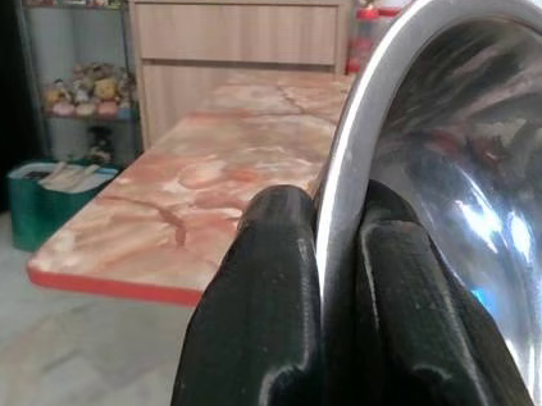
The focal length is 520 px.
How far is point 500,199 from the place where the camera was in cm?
17.4

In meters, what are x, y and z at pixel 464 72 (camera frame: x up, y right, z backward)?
(0.036, 0.053, -0.139)

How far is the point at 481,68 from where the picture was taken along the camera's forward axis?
0.462 feet

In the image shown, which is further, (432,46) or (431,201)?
(431,201)

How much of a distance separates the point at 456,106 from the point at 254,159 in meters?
0.56

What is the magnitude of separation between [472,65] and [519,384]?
0.10 m

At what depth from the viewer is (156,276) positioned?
1.501 feet

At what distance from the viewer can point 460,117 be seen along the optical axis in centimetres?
15.5

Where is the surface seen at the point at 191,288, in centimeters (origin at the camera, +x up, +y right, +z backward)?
(-7.1, -6.6, -44.0)

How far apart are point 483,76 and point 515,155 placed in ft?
0.13

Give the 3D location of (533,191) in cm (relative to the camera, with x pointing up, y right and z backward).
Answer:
(0.4, 9.0, -17.6)

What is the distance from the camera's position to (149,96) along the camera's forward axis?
4.723 feet

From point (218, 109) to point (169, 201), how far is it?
0.38 meters

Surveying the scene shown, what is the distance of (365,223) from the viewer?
3.11 inches

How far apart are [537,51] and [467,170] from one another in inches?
1.66

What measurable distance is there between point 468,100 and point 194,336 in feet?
0.39

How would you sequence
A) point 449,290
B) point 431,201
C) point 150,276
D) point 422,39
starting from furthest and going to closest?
point 150,276 → point 431,201 → point 422,39 → point 449,290

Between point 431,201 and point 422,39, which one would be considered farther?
point 431,201

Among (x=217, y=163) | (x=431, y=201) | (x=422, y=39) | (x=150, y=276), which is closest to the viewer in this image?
(x=422, y=39)

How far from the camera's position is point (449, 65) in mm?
131

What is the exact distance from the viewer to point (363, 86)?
0.289ft

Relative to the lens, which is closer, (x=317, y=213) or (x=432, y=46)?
(x=317, y=213)

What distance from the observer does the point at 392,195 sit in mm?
85
